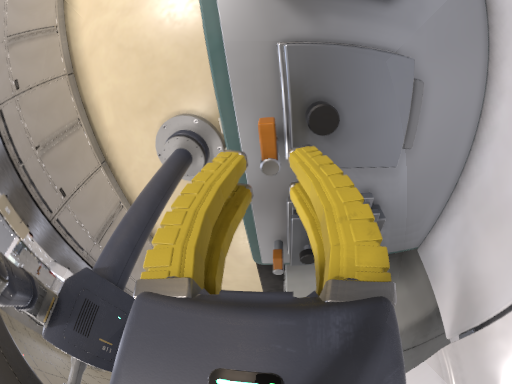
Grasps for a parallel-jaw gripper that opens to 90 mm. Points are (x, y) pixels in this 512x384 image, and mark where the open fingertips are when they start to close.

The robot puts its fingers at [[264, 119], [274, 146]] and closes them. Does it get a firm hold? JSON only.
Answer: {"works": false, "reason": "too_narrow"}

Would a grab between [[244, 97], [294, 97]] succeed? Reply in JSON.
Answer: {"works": false, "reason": "slips"}

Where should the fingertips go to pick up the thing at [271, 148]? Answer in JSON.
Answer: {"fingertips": [[250, 138], [289, 134]]}

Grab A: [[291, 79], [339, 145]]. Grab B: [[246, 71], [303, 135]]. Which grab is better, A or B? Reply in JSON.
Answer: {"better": "A", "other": "slips"}

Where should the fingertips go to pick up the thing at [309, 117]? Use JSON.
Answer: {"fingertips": [[297, 129], [340, 96]]}

